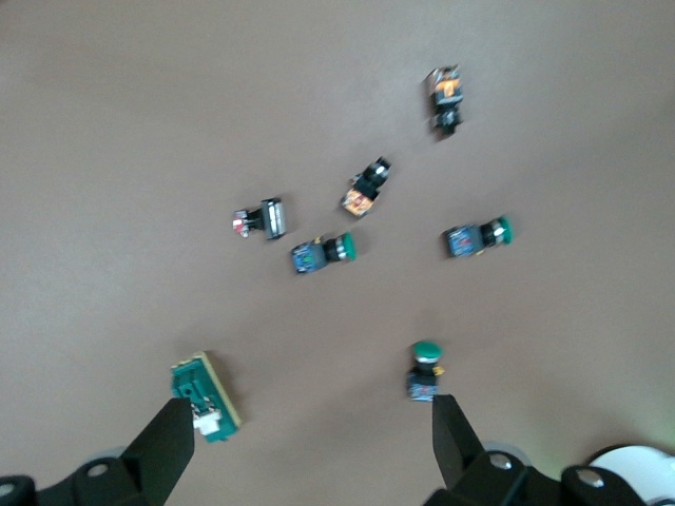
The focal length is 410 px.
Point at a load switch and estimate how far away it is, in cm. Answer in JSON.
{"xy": [208, 395], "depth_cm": 54.0}
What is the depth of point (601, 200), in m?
0.534
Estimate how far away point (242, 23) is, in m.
0.492
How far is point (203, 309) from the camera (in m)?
0.559
